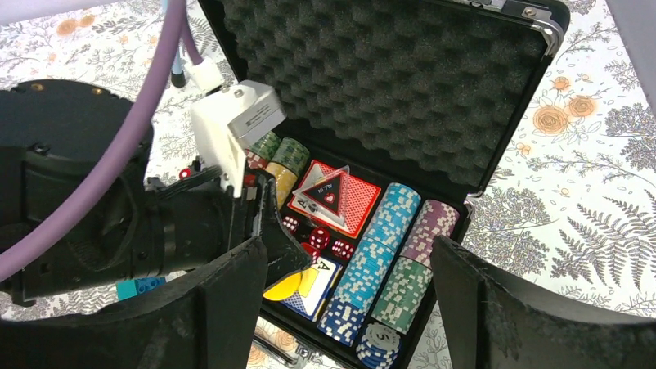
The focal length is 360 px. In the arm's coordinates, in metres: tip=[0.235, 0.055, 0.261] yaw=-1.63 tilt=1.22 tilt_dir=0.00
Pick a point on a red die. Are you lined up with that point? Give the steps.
Red die: pixel (319, 239)
Where the gripper would land if it went straight down: (386, 291)
Offset right in the image: about -0.073 m
Offset up in the image: about 0.060 m
Image right, in the arm's axes = (cos(yaw), sin(yaw)) = (cos(-1.63), sin(-1.63)) = (-0.059, -0.998)
Image up, in the arm's axes = (-sin(yaw), cos(yaw)) = (0.998, -0.059)
Move = offset right * image right + offset up * image up = -0.073 * (-0.059, -0.998) + 0.060 * (0.998, -0.059) = (0.064, 0.069) m
New position = tip + move = (0.235, 0.055) + (0.064, 0.069) = (0.299, 0.124) m
Length of the move = sqrt(0.064^2 + 0.069^2) = 0.094 m
Lined up (within 0.02 m)? 0.094 >= 0.02, so no
